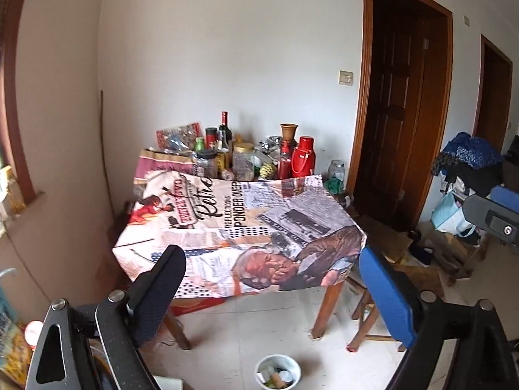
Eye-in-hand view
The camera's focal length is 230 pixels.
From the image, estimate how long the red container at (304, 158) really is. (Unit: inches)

6.9 in end to end.

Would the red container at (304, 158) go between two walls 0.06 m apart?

No

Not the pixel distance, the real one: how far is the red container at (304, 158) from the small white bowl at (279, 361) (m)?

approx 0.912 m

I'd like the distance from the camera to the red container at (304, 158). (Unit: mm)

The depth is 993 mm.

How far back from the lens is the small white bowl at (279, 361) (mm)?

It's about 806 mm away.

